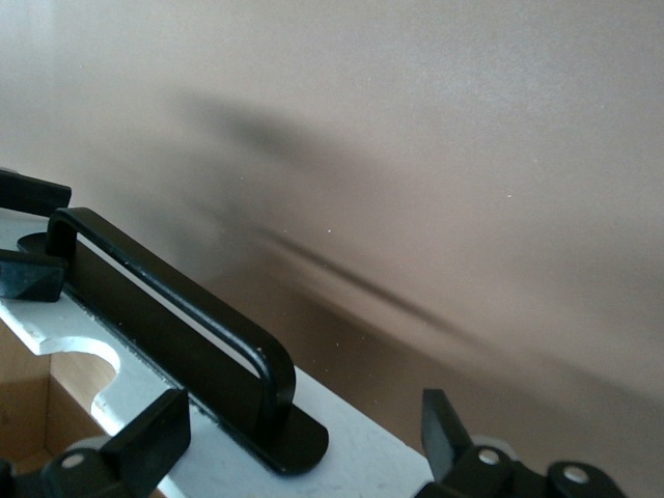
- 3D distance between the spot at pixel (568,272) and the handle @ (175,301): 20.4 cm.
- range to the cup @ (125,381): No cup in view.
- camera-to-spot at pixel (437,416) distance: 12.5 cm.
- the spot at pixel (237,383) distance to camera: 17.1 cm.
